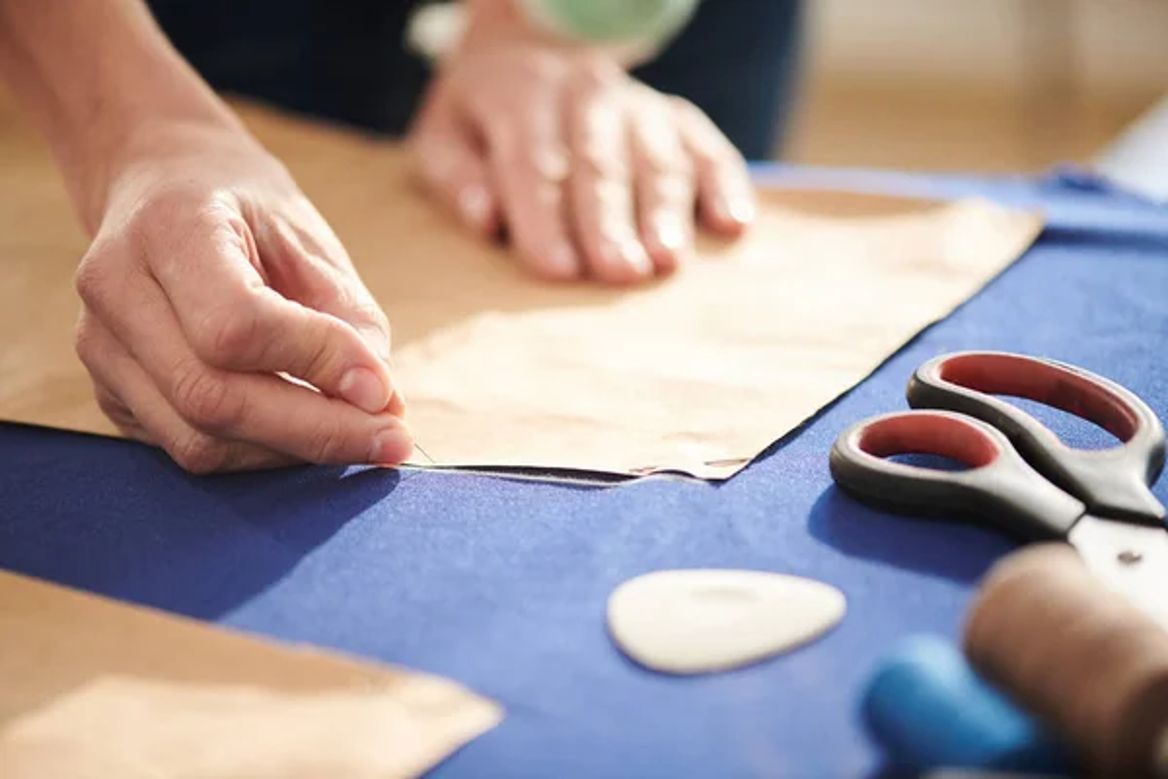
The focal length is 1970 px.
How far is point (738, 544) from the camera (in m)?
0.518
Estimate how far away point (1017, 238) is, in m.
0.736
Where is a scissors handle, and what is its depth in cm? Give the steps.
Location: (1038, 443)
Edges: (929, 361), (1157, 478)
Size in the image = sqrt((1157 - 929)^2 + (478 - 361)^2) = 256 px
Physical size ≈ 7.1 cm
Depth = focal length * physical size / size in the image = 1970 * 7.1 / 256 = 54.6 cm
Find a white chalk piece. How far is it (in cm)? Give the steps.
Location: (717, 618)
Edges: (610, 624), (845, 608)
Size in the image = sqrt((845 - 610)^2 + (624 - 608)^2) = 236 px
Physical size ≈ 5.8 cm
Depth = focal length * physical size / size in the image = 1970 * 5.8 / 236 = 48.4 cm
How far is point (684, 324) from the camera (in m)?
0.672
